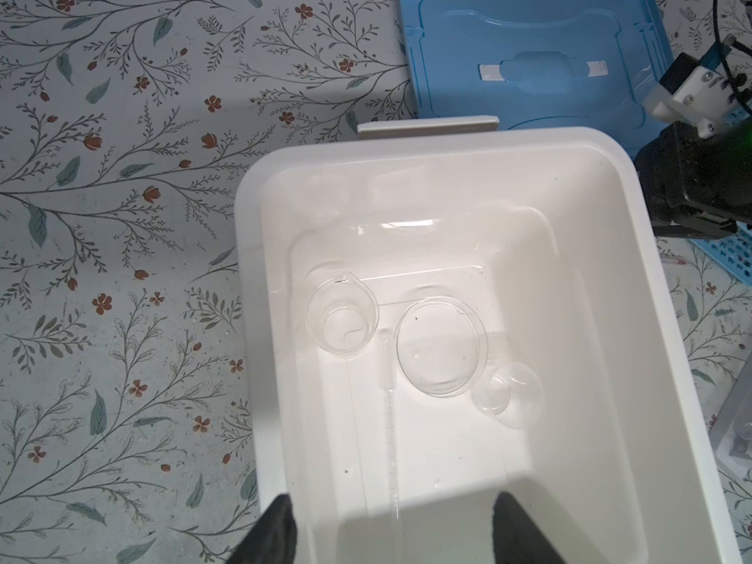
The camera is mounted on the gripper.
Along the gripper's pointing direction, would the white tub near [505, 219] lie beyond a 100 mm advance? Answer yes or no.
yes
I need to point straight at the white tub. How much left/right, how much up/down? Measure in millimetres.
You'd go 94 mm right and 17 mm up.
